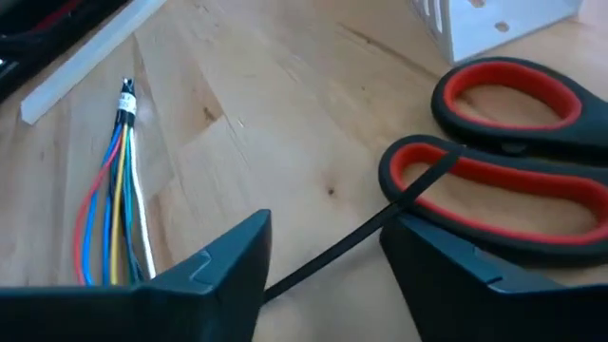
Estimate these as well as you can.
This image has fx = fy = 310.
Is this statement true or false: the thin black strip near column 381, row 223 is not to the right of the red-handled scissors near column 504, row 162?
A. false
B. true
B. true
Measuring x from the photo's centre, increasing to the right, is the red-handled scissors near column 504, row 162's horizontal error positive or negative?
A. positive
B. negative
A. positive
